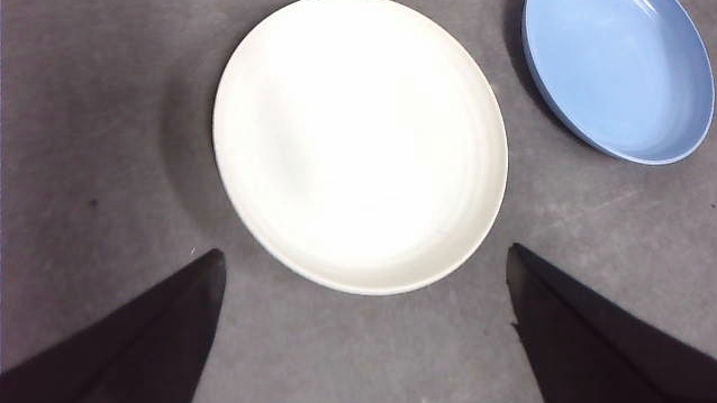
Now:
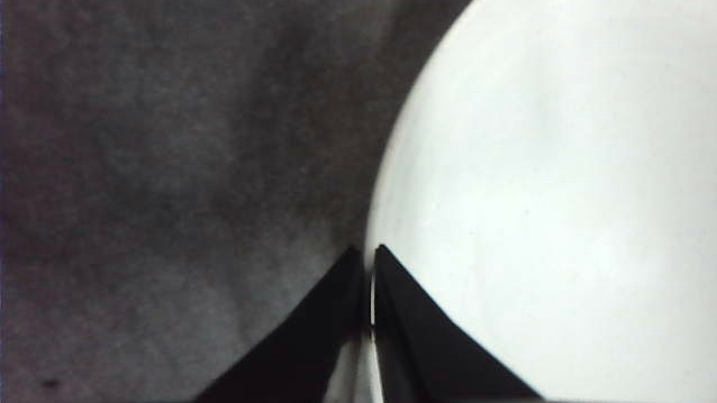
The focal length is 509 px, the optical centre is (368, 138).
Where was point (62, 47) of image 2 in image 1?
[100, 68]
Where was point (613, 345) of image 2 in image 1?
[359, 180]
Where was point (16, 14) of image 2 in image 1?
[82, 56]
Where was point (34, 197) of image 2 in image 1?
[88, 124]
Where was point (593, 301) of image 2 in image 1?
[346, 161]
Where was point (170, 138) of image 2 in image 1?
[144, 100]
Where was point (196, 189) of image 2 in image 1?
[156, 120]
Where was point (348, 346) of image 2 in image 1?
on the gripper
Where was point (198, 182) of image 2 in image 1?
[157, 118]
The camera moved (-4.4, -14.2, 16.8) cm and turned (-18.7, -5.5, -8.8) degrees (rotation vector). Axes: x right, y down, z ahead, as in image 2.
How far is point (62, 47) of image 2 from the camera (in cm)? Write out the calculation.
Same point in image 1: (100, 68)
Lens distortion: small
Without the rotation = (100, 68) rotated by (18.7, 5.5, 8.8) degrees = (160, -149)
Shift in y = -149 − 47 = -196 px
Pixels from centre = -149 − 138 = -287 px
Depth = (focal length × move down − pixels from centre × move ahead) / shift = (509 × (-14.2) − (-287) × 16.8) / (-196) = (-7227.8 − (-4821.6)) / (-196) = -2406.2 / (-196) = 12.3 cm
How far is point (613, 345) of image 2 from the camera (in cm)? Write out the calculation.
Same point in image 1: (359, 180)
Lens distortion: small
Without the rotation = (359, 180) rotated by (18.7, 5.5, 8.8) degrees = (415, 14)
Shift in y = 14 − 345 = -331 px
Pixels from centre = 14 − 138 = -124 px
Depth = (focal length × move down − pixels from centre × move ahead) / shift = (509 × (-14.2) − (-124) × 16.8) / (-331) = (-7227.8 − (-2083.2)) / (-331) = -5144.6 / (-331) = 15.5 cm
